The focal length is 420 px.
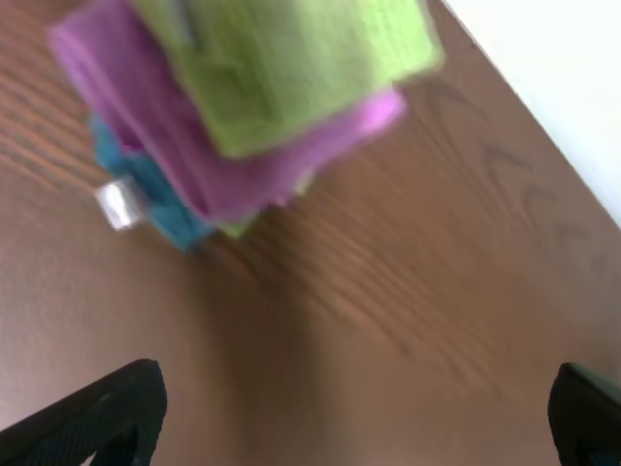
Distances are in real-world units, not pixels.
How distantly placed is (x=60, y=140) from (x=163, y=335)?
134 mm

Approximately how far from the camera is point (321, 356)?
1.165ft

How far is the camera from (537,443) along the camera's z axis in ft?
1.808

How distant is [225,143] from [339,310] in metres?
0.212

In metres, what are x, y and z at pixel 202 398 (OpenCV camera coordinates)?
(-0.074, 0.115, 0.300)

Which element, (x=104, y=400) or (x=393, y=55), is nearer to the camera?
(x=104, y=400)

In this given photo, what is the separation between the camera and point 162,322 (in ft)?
0.941

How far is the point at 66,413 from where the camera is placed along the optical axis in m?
0.071

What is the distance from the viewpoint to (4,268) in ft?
0.799

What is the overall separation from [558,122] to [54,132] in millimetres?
584

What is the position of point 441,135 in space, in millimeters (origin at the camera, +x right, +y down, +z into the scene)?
(143, -106, 445)

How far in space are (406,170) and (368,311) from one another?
0.476 ft

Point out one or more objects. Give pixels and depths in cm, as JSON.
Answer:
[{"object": "small pale tag", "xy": [118, 205], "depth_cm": 22.2}, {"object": "blue cloth", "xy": [164, 212], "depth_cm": 24.4}, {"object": "purple cloth", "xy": [131, 105], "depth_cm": 19.5}]

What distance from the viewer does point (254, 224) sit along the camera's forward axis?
1.061ft

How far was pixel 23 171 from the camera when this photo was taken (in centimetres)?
24.9

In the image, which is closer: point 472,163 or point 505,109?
point 472,163

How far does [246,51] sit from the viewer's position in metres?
0.184

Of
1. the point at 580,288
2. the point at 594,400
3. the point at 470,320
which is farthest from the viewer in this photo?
the point at 580,288
